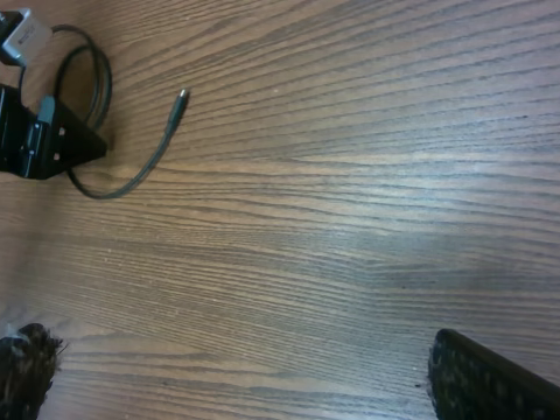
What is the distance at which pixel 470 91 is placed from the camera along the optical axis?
0.24 m

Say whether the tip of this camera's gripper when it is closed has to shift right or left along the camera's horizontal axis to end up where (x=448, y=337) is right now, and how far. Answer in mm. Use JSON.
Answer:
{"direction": "right", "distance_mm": 48}

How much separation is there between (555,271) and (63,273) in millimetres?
426

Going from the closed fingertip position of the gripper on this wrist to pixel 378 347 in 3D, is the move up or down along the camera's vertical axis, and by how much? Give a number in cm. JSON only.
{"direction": "down", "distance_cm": 5.9}

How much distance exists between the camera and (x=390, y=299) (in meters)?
0.26

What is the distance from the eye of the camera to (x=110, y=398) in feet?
1.20

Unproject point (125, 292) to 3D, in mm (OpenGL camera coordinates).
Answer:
(-151, -80, -357)

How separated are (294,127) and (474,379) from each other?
23.1 cm

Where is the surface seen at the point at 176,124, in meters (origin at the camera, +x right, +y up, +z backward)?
(-0.093, 0.077, -0.333)

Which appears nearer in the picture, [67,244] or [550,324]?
[550,324]

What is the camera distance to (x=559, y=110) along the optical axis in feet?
0.75

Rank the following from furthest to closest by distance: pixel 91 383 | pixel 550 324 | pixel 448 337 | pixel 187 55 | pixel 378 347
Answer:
pixel 91 383
pixel 187 55
pixel 378 347
pixel 550 324
pixel 448 337

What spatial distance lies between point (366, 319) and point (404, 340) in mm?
27

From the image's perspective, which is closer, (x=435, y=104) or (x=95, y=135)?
(x=435, y=104)

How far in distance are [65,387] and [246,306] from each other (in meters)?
0.25

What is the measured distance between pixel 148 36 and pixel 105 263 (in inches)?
8.85

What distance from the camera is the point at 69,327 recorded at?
38.8 cm

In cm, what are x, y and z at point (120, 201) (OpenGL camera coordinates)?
(-15.6, 0.9, -35.9)

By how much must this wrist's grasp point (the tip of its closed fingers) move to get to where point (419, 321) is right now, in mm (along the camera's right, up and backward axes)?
(99, -38, -161)

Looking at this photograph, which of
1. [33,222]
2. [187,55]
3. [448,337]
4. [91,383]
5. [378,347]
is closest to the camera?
[448,337]

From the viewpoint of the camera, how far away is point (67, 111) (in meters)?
0.29

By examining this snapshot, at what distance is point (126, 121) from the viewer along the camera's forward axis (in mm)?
357

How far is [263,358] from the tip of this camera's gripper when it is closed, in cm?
22.1

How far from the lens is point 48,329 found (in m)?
0.40

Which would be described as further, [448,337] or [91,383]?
[91,383]

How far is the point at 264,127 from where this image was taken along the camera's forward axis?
0.30 m

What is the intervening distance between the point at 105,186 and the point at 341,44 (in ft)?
0.84
